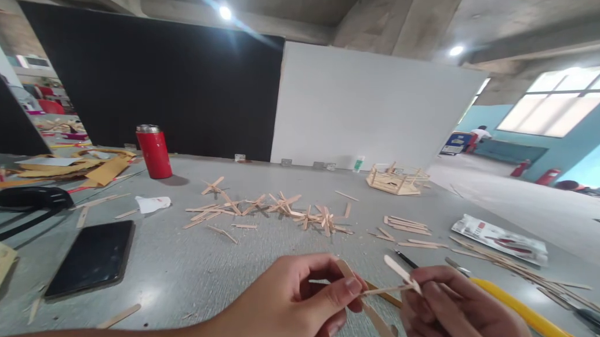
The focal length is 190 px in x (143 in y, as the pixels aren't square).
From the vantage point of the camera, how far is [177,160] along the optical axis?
29.75 inches

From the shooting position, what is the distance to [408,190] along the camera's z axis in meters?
0.749

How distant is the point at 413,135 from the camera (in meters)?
0.866

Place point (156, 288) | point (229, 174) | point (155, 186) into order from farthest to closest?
point (229, 174) > point (155, 186) > point (156, 288)

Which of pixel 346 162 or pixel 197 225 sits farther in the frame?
pixel 346 162

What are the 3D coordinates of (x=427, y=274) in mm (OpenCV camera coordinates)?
(114, 126, 168)

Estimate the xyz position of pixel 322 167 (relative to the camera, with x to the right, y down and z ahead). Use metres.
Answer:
(0.107, -0.008, 0.914)

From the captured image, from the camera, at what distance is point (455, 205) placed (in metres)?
0.674

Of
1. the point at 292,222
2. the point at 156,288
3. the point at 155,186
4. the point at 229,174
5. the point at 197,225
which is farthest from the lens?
the point at 229,174

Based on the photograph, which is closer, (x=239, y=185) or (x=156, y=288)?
(x=156, y=288)

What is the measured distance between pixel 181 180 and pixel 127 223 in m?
0.261

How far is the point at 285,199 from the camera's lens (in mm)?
506

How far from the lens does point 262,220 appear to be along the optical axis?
0.449 metres

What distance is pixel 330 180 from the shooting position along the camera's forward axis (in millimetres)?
780

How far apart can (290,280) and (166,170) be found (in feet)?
2.076

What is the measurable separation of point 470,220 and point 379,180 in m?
0.315

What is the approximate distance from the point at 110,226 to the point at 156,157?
0.943 ft

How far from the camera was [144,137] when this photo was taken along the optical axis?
0.511m

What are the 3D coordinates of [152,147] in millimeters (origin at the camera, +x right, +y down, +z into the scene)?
(-433, -80, 533)

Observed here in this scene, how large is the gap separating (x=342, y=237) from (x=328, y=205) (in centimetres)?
15.9

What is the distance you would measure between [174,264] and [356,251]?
1.127ft

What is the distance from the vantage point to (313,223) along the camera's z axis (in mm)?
466

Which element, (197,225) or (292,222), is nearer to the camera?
(197,225)
